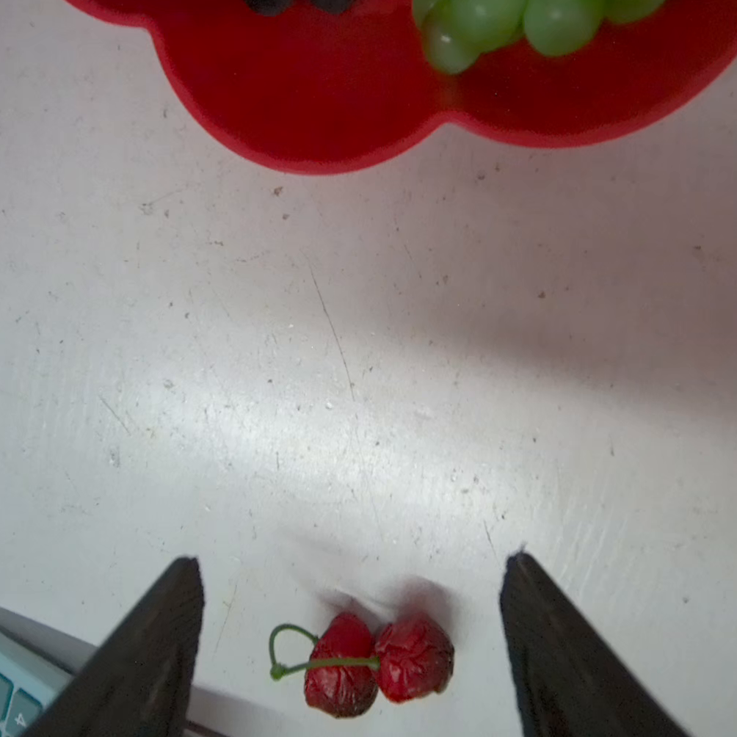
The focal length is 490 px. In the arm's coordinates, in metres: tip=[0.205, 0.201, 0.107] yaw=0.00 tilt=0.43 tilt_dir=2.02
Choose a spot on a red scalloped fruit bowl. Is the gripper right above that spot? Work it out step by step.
Red scalloped fruit bowl: pixel (319, 93)
Where the gripper would land: (399, 422)
Offset right in the image: about -0.022 m
Offset up in the image: about 0.106 m
Image right, in the arm's axes = (cos(yaw), sin(yaw)) = (cos(0.00), sin(0.00)) = (1.000, 0.000)
Image up, in the arm's axes = (-sin(yaw), cos(yaw)) = (0.000, 1.000)
Move = offset right * image right + offset up * image up = -0.022 * (1.000, 0.000) + 0.106 * (0.000, 1.000) = (-0.022, 0.106) m
Goal = tip + move = (0.205, 0.201) + (-0.022, 0.106) = (0.183, 0.307) m
Distance to move = sqrt((-0.022)^2 + 0.106^2) = 0.108 m
Lined up (within 0.02 m)? 0.108 >= 0.02, so no
